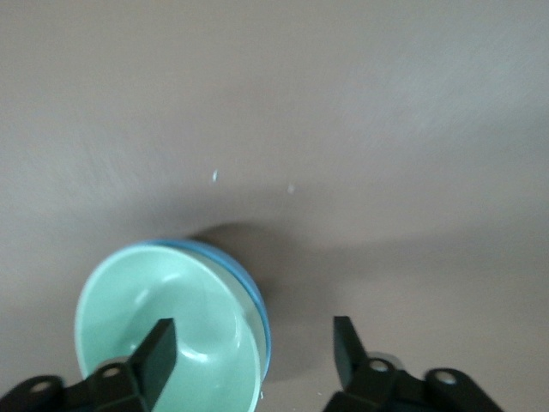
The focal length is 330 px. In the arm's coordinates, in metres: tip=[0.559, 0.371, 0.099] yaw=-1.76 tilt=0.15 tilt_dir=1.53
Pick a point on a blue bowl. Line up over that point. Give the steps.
Blue bowl: at (255, 293)
Spot straight below the gripper: (279, 267)
Gap right in the image ≈ -0.008 m
Gap up in the image ≈ 0.001 m
Image right, in the arm's axes = (cos(yaw), sin(yaw)) = (cos(-1.76), sin(-1.76)) = (-0.188, -0.982)
Image up, in the arm's axes = (-sin(yaw), cos(yaw)) = (0.982, -0.188)
Move = gap right × image right + gap up × image up = -0.008 × (-0.188, -0.982) + 0.001 × (0.982, -0.188) = (0.002, 0.008) m
Goal = tip + move = (0.559, 0.371) + (0.002, 0.008) = (0.561, 0.379) m
Length of the move = √(0.002² + 0.008²) = 0.008 m
Lined up to begin with (within 0.02 m)? 0.008 < 0.02, so yes
